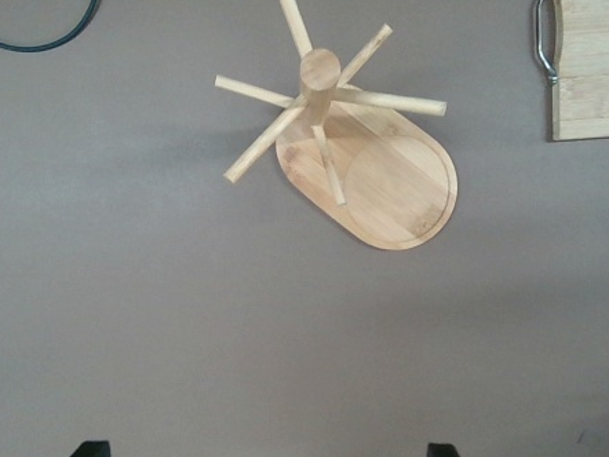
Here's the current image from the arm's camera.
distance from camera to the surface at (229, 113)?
Close to 61.3 centimeters.
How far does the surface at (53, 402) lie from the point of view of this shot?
Close to 63.1 centimeters.
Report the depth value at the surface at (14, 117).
Close to 61.2 centimeters.
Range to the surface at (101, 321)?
62.6 centimeters.
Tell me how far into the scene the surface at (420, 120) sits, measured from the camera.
Estimated at 61.3 centimeters.
